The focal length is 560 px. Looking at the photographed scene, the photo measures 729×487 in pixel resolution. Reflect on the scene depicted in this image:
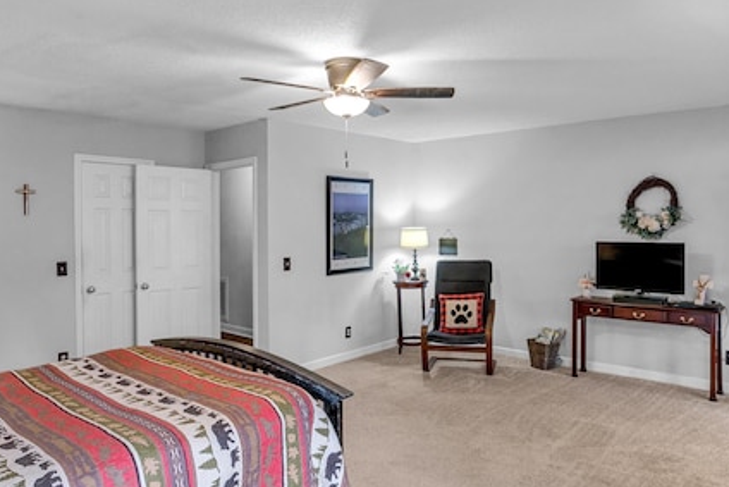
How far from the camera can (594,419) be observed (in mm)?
3975

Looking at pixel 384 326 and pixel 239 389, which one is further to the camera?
pixel 384 326

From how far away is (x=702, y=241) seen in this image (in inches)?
182

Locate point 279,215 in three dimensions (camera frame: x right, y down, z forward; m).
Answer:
(-0.77, -0.25, 5.04)

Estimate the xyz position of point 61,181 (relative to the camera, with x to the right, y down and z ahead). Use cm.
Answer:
(-251, -51, 463)

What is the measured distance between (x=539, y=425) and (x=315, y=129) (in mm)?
3248

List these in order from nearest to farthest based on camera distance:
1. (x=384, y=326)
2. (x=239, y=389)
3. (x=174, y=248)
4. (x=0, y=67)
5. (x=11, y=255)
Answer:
(x=239, y=389) → (x=0, y=67) → (x=11, y=255) → (x=174, y=248) → (x=384, y=326)

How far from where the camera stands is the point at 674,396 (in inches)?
176

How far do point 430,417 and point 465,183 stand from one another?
2.89m

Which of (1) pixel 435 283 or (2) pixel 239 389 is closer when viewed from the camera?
(2) pixel 239 389

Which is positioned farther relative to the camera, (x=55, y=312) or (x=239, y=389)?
(x=55, y=312)

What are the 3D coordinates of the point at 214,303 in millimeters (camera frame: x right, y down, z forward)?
(-1482, 591, 5523)

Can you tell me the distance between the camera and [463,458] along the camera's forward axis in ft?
10.9

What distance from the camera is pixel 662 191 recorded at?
4833 mm

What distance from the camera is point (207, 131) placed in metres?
5.61

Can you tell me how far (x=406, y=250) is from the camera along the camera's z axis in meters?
6.44

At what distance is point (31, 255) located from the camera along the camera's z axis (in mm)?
4484

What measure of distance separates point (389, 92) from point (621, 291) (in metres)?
3.16

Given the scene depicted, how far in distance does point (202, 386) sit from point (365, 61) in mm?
1910

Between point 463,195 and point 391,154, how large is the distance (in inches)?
36.1

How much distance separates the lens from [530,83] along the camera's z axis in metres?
3.78

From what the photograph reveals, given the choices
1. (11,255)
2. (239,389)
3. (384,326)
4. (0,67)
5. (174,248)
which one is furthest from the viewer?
(384,326)

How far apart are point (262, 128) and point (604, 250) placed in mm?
3269
